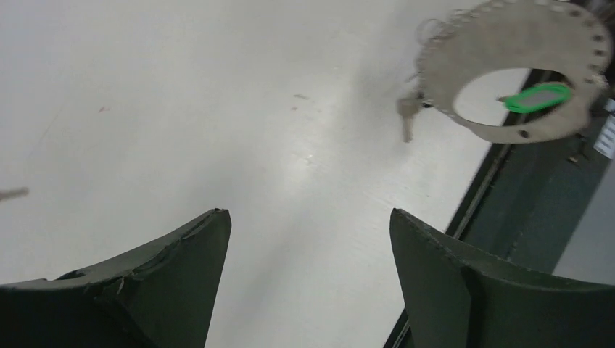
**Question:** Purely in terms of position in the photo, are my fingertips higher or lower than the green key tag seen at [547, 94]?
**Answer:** lower

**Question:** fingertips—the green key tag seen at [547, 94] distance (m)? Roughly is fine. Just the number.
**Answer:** 0.21

